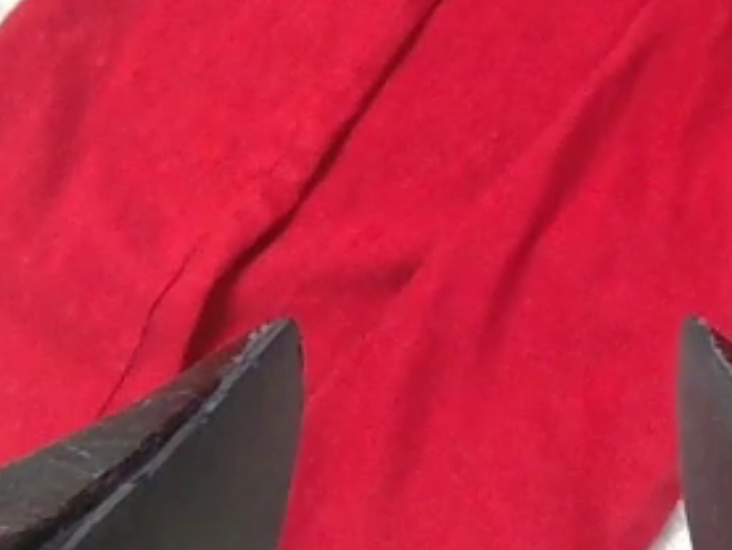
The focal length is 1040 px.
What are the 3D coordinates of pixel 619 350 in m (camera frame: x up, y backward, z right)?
(-0.019, -0.261, 0.065)

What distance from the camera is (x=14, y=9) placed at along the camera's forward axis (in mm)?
350

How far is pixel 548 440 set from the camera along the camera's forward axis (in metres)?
0.270

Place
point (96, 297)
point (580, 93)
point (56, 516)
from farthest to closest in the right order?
point (96, 297), point (580, 93), point (56, 516)

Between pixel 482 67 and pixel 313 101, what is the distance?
0.051 meters

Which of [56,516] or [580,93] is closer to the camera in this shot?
[56,516]

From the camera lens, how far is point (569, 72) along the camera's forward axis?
270 mm

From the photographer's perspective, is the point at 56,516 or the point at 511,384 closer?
the point at 56,516

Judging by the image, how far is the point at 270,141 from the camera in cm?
30.6

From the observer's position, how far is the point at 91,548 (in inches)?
3.31

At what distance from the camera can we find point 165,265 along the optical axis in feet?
1.050

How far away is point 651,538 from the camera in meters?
0.262

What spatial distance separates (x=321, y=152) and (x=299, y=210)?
18 mm

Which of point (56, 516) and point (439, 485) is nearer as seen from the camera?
point (56, 516)

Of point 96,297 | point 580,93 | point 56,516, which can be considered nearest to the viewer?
point 56,516

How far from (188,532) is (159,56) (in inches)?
9.46

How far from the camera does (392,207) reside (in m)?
0.290

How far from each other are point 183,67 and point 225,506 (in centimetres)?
22.4

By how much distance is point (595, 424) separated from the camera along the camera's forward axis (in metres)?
0.263

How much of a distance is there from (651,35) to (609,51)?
1.2cm

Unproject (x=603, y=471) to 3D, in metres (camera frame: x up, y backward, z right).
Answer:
(-0.050, -0.261, 0.060)

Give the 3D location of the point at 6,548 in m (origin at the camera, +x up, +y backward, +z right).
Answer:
(-0.019, -0.077, -0.024)

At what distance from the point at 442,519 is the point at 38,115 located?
18.1cm
